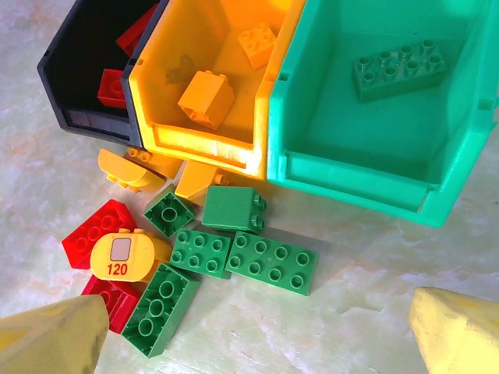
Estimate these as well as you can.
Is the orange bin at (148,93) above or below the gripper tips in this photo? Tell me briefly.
In the photo, the orange bin at (148,93) is above the gripper tips.
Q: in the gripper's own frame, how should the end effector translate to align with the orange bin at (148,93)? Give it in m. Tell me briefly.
Shift 0.088 m left and 0.038 m up.
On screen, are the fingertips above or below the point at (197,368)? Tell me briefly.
The fingertips appear above the point at (197,368) in the photo.
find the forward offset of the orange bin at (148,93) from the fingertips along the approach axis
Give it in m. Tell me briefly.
It's 0.191 m.
